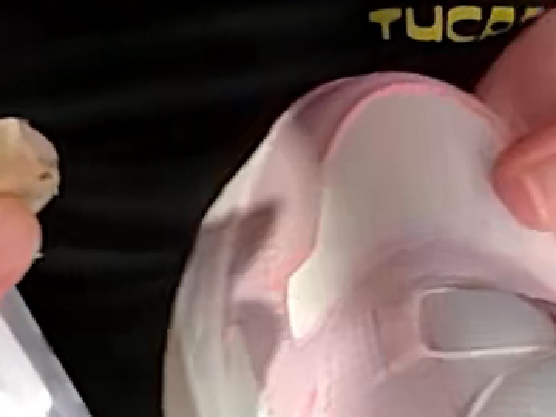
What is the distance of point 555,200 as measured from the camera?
0.668 ft

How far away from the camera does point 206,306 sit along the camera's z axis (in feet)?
0.646

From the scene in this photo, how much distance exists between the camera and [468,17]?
10.92 inches

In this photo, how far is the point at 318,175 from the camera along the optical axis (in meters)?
0.194

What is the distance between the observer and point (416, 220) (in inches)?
7.41

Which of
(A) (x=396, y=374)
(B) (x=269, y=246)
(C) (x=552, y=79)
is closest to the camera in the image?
(A) (x=396, y=374)

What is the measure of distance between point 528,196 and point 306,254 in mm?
47

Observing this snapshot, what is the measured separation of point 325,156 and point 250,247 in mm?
22

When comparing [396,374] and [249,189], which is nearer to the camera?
[396,374]

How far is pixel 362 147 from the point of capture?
0.199m

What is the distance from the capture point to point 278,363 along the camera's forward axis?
168 mm

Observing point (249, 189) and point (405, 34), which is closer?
point (249, 189)

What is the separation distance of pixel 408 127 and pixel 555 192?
30mm

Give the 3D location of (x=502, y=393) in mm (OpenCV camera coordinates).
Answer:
(29, 24, 136)

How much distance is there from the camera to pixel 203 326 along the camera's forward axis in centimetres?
19.5

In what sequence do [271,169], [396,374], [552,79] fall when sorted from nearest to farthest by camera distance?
[396,374] → [271,169] → [552,79]

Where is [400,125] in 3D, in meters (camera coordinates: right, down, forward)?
(0.024, -0.016, 0.207)

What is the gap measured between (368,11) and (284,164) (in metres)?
0.086

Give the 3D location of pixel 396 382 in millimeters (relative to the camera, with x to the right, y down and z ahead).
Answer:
(16, 25, 147)

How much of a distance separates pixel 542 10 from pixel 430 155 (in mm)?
95

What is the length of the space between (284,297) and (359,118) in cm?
4.4

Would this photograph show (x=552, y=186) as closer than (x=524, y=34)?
Yes

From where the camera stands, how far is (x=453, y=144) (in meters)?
0.208
